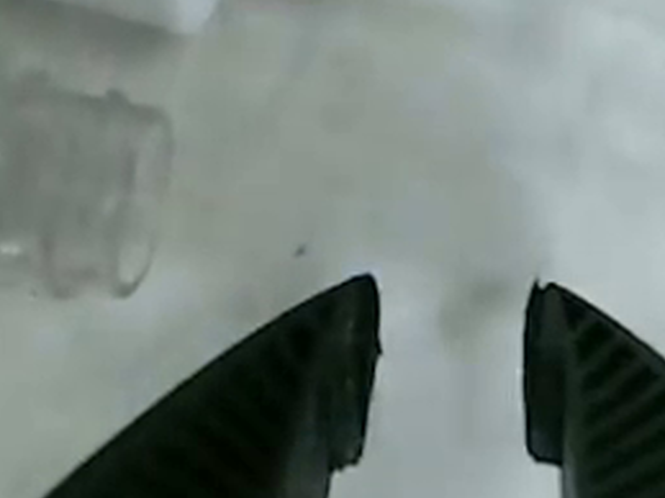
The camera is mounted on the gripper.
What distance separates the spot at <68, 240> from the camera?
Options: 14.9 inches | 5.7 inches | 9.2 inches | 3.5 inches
5.7 inches
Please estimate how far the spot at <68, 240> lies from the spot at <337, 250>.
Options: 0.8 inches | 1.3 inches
1.3 inches
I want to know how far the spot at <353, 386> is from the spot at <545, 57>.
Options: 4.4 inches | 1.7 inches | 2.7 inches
1.7 inches
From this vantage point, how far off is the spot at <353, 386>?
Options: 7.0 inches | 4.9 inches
4.9 inches
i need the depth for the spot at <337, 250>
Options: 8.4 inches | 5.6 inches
5.6 inches
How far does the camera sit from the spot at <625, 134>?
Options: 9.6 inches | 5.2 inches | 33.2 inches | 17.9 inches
5.2 inches
